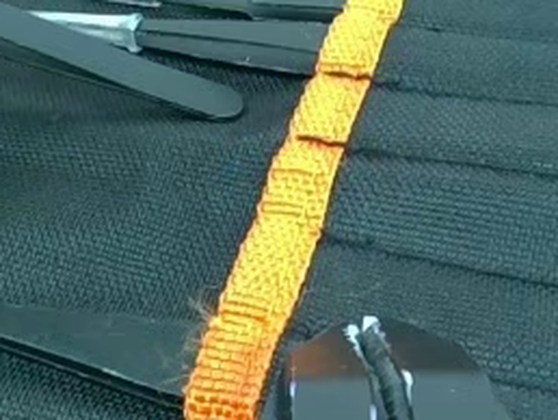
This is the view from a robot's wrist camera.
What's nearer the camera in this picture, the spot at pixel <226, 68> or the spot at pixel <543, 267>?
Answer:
the spot at pixel <543, 267>
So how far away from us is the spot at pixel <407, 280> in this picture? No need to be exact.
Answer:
12 cm
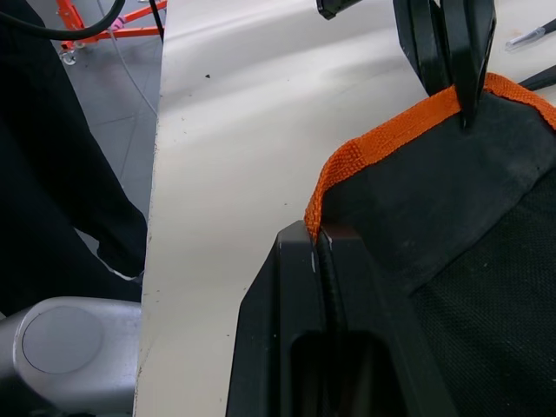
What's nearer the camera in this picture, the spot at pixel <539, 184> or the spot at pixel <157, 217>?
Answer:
the spot at pixel <539, 184>
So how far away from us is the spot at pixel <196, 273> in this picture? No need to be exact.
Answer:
14 cm
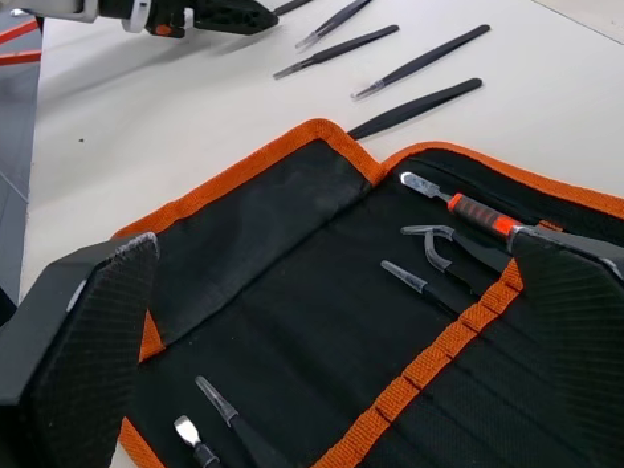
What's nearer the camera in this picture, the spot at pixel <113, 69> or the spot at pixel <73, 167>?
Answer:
the spot at pixel <73, 167>
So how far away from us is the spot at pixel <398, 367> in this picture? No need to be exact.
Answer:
20 cm
